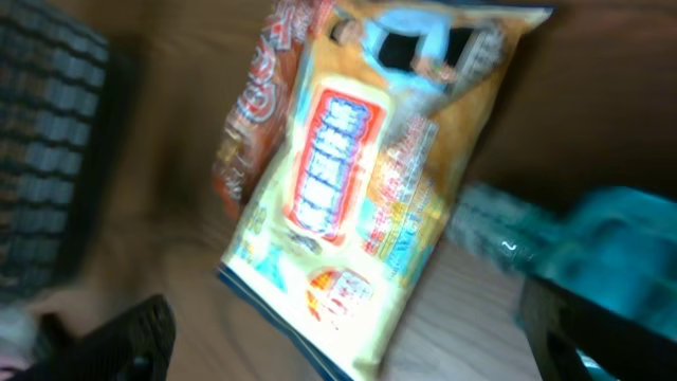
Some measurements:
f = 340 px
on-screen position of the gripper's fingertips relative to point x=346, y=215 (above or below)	below
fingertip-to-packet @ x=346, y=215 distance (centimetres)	9.4
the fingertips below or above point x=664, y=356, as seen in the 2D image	above
